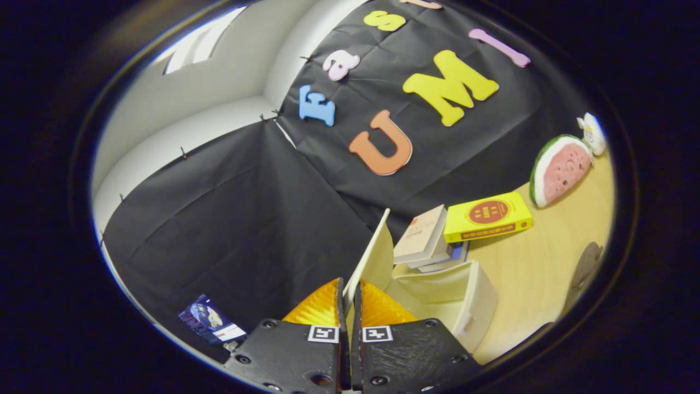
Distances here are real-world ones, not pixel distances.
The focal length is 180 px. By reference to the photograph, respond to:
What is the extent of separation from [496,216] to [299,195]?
0.972 m

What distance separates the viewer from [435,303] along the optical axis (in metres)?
0.311

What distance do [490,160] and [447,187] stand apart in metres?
0.264

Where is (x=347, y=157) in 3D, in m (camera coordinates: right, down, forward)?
(-0.045, -0.290, 1.030)

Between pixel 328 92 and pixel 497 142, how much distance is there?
937mm

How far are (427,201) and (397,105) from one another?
0.562m

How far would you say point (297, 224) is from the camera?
3.079 feet

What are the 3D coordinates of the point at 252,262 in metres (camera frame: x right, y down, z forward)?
(-0.532, 0.373, 0.751)

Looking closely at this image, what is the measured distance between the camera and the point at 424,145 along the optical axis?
73.2cm

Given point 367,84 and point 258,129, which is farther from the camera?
point 258,129

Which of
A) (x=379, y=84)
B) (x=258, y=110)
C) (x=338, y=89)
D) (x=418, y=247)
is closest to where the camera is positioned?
(x=418, y=247)

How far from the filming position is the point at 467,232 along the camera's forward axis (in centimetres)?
40.9

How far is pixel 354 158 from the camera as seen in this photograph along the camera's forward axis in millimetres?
1007

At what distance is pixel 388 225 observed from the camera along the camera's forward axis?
1061 millimetres

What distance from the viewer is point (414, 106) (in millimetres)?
658

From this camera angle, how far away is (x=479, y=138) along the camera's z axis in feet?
1.818

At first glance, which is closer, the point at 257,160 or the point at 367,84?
the point at 367,84
